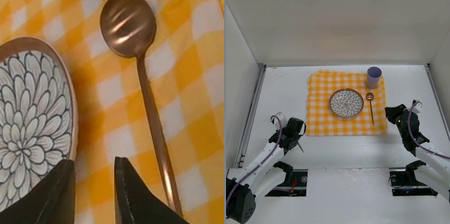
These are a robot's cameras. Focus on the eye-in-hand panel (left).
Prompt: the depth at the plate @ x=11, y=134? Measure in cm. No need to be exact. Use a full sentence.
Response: Along the camera's viewing axis, the plate @ x=11, y=134 is 41 centimetres out.

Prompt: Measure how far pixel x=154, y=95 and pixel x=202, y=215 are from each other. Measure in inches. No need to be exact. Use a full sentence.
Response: In the real scene, pixel x=154, y=95 and pixel x=202, y=215 are separated by 4 inches, point to point.

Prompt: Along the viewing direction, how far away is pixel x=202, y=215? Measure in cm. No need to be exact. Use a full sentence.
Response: Along the camera's viewing axis, pixel x=202, y=215 is 25 centimetres out.

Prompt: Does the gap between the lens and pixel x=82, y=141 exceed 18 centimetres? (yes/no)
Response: Yes

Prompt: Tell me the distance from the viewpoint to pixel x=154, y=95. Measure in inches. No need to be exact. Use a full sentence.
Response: Pixel x=154, y=95 appears at a camera distance of 12 inches.

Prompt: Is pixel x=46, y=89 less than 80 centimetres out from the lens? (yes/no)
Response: Yes

